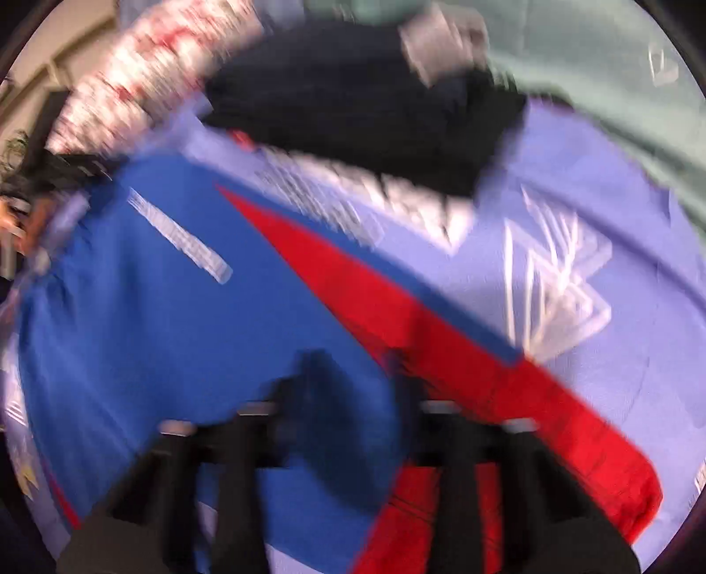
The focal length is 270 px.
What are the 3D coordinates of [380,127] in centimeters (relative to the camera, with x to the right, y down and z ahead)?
(1.9, -10.2, 14.9)

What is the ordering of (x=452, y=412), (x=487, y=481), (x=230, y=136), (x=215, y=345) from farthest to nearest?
(x=230, y=136)
(x=215, y=345)
(x=487, y=481)
(x=452, y=412)

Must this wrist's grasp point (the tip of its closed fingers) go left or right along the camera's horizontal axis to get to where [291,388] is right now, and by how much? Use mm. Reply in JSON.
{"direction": "left", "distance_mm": 23}

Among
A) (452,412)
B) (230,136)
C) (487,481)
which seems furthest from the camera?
(230,136)

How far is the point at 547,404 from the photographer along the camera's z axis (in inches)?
4.40

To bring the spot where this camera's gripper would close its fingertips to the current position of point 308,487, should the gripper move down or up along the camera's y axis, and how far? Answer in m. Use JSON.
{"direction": "down", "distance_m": 0.063}

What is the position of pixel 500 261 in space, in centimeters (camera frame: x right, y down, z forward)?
(8.9, -1.6, 14.4)

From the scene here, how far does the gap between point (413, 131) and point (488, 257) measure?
0.088 meters

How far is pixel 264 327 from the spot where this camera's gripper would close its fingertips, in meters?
0.053

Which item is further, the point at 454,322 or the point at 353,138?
the point at 353,138

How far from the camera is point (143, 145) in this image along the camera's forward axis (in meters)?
0.296

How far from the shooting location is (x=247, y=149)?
0.214m

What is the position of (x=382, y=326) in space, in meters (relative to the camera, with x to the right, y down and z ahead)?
(0.017, 0.019, 0.141)

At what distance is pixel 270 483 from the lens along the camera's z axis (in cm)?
11.0

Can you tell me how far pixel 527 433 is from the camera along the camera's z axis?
0.064 metres

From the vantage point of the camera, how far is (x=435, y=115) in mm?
132

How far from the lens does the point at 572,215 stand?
0.149 meters

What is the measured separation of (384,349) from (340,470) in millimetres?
68

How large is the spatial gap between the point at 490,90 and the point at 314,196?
0.164 m

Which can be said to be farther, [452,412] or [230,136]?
[230,136]

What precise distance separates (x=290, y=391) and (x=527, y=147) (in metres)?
0.261

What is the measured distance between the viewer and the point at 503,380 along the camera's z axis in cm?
12.3

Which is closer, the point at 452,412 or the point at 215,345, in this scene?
the point at 452,412

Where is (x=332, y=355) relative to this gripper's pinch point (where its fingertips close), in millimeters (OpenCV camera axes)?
(-10, -3, 7)

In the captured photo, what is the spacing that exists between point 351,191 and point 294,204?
41mm

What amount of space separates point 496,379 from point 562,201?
0.478 ft

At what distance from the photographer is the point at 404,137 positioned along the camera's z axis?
0.481 ft
